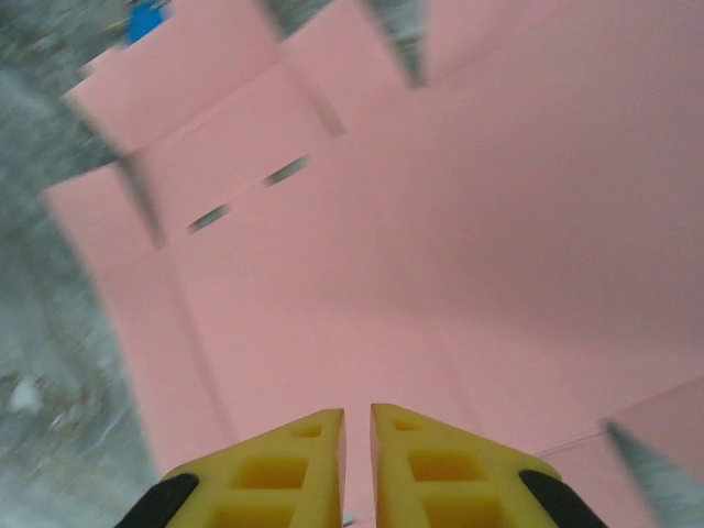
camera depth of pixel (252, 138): 21cm
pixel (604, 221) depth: 16cm
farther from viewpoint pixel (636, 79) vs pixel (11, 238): pixel (11, 238)
